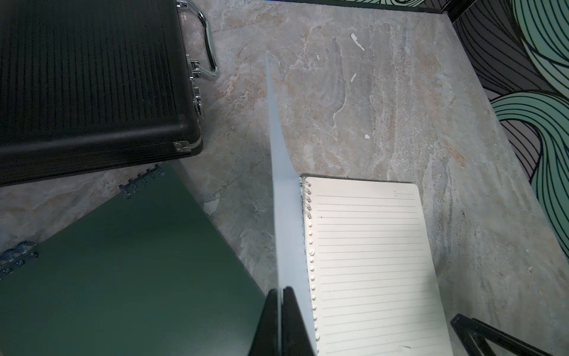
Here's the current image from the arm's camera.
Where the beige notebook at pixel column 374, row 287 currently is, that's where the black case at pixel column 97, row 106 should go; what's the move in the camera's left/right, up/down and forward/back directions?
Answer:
right 10.8 inches, down 7.2 inches, forward 2.8 inches
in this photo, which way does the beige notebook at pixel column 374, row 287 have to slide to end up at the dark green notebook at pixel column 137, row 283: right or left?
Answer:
left
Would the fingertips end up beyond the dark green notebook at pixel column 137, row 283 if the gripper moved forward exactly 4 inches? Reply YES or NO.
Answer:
YES
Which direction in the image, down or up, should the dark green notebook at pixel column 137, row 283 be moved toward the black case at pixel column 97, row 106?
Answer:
up
